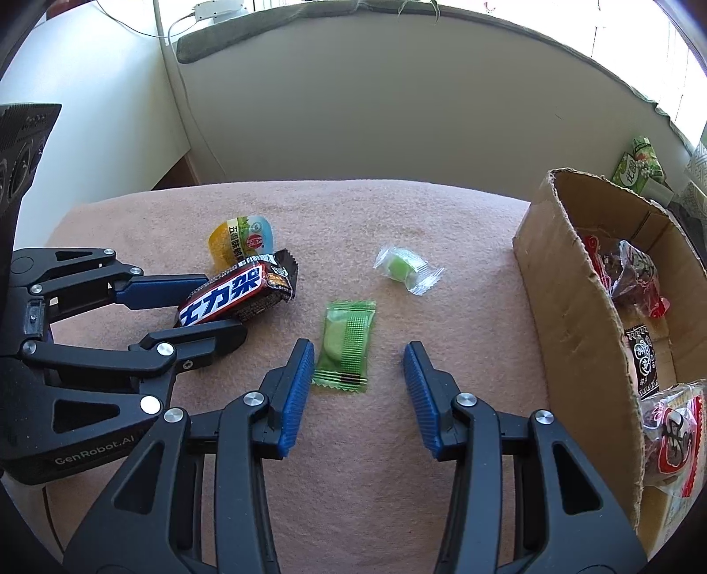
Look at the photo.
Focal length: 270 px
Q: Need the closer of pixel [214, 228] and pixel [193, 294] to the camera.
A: Pixel [193, 294]
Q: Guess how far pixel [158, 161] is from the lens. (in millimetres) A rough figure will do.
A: 489 mm
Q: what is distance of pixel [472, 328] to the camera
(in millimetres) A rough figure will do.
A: 129 mm
